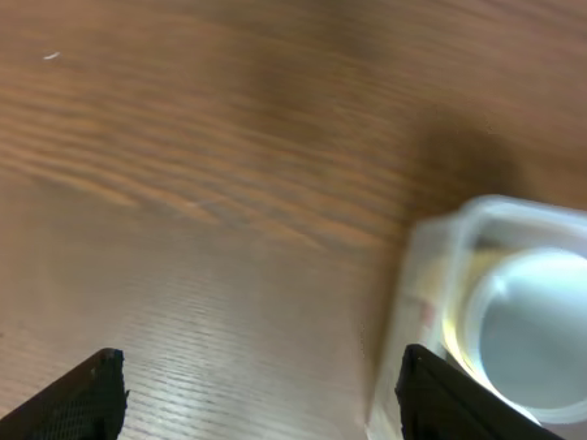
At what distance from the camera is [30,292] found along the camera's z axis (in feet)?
0.947

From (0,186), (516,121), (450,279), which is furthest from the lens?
(516,121)

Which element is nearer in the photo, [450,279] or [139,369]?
[450,279]

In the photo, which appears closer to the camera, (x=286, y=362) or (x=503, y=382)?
(x=503, y=382)

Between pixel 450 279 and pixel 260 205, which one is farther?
pixel 260 205

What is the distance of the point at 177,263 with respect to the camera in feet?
0.984

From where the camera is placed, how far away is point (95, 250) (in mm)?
294

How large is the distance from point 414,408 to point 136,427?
0.883ft

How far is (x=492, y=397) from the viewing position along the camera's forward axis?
0.072 m

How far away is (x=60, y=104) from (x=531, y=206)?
0.349 meters

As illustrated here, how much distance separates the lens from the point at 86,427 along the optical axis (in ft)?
0.259

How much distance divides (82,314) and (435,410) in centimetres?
27.8

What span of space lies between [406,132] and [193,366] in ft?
0.758

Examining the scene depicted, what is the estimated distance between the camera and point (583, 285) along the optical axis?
22.2 centimetres

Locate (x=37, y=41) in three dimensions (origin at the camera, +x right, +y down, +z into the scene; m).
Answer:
(-0.189, -0.132, 0.292)

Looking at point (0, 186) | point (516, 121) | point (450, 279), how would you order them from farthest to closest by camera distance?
point (516, 121)
point (0, 186)
point (450, 279)

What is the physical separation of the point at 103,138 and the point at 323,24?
18.2 cm

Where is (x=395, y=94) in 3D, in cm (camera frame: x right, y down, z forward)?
(7.4, -9.2, 31.8)

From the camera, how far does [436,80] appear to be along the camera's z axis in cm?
32.2

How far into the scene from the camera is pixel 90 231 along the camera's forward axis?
294 millimetres

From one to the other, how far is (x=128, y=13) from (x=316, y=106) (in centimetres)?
15.5

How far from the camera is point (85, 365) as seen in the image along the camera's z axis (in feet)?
0.287

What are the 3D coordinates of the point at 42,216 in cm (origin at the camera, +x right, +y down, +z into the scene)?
(-18.3, -0.2, 29.0)
